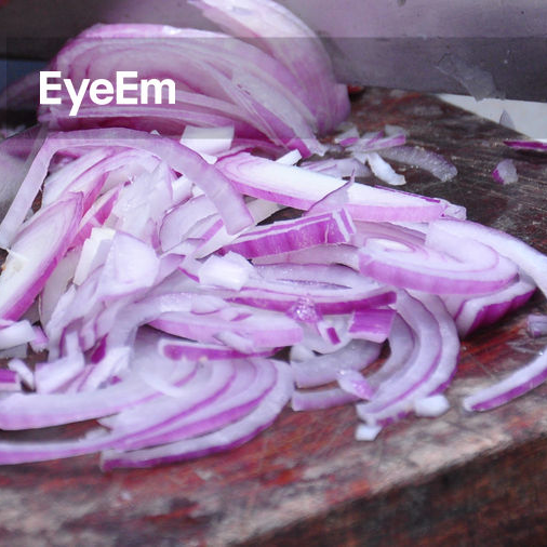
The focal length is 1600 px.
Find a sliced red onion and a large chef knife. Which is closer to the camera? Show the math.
Sliced red onion: pixel (223, 434), depth: about 33.3 cm
Large chef knife: pixel (392, 3), depth: about 45.5 cm
Compare the depths: 33.3 < 45.5
Answer: sliced red onion
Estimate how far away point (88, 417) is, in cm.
34.2
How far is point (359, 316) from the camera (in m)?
0.365
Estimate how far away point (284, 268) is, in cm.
38.3
